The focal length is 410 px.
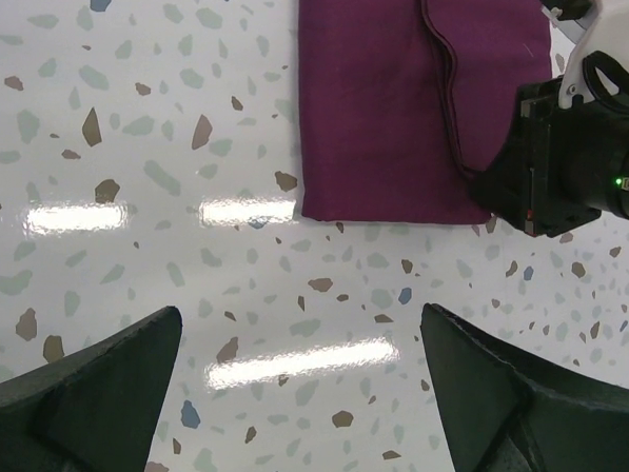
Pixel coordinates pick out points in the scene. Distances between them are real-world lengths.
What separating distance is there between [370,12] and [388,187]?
5.64 inches

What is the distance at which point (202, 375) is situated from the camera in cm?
30.4

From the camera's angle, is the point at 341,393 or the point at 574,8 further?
the point at 341,393

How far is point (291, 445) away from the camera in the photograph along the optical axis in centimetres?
32.3

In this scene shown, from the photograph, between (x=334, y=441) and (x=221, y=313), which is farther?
(x=334, y=441)

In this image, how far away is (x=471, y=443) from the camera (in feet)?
0.33

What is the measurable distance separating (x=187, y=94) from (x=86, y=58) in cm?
6.9

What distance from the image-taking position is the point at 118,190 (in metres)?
0.29

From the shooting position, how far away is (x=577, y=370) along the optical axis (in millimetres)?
424

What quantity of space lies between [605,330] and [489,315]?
16.3cm

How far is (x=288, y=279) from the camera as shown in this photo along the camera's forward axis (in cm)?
32.8

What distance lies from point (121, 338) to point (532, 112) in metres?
0.24

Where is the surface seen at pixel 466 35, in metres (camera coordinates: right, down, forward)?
(0.130, -0.172, 0.349)

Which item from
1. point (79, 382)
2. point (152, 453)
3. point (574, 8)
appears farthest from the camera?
point (152, 453)

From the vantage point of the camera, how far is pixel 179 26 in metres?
0.31

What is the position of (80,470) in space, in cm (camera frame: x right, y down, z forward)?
(-4.8, 4.9, 8.5)

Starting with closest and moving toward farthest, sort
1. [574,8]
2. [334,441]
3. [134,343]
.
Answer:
[134,343] < [574,8] < [334,441]

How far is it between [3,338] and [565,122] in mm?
374

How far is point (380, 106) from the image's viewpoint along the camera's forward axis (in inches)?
13.30

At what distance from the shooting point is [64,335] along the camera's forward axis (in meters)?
0.28

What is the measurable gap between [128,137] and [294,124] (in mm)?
125

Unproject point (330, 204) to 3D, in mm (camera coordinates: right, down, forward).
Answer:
(13, -25, 328)

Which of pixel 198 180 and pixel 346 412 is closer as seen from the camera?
pixel 198 180
